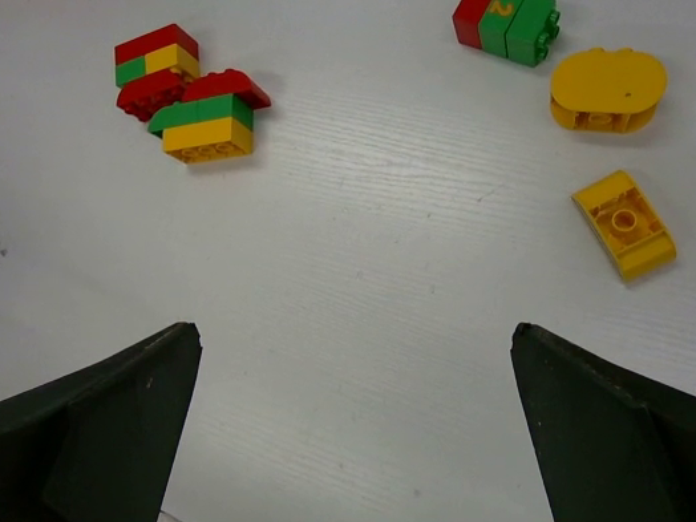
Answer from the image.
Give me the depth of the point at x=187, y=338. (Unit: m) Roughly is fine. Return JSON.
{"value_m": 0.14}
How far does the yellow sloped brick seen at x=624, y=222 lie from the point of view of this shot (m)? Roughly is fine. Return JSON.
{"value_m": 0.31}
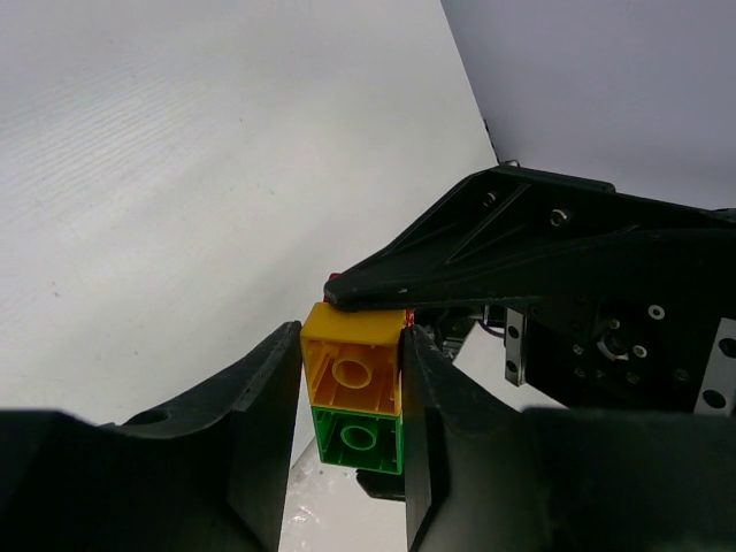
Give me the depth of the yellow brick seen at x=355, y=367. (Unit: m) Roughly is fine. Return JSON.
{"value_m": 0.15}
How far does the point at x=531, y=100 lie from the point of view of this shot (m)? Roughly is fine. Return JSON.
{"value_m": 0.68}
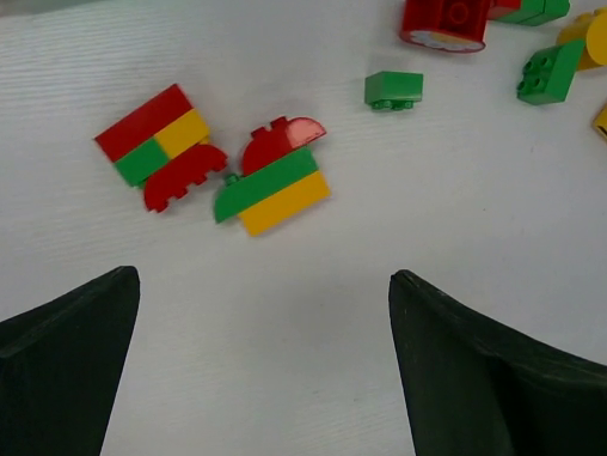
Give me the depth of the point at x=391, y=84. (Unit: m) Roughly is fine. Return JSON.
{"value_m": 0.32}
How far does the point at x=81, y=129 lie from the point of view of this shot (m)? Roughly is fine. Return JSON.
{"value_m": 0.31}
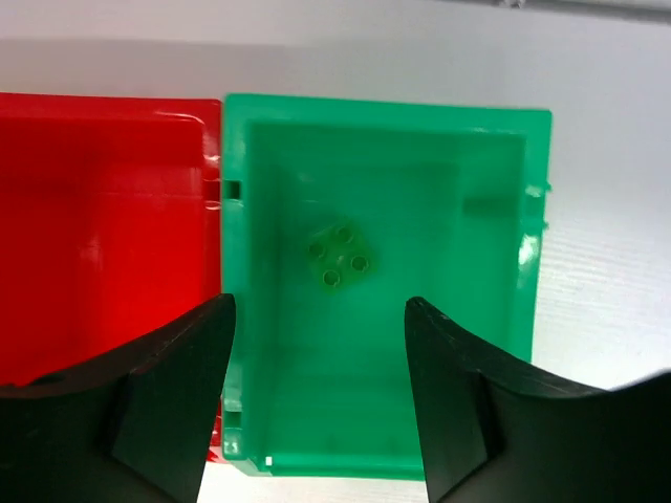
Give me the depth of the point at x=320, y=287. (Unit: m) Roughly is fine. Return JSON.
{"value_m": 0.23}
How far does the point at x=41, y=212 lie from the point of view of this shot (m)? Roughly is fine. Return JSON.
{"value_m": 0.21}
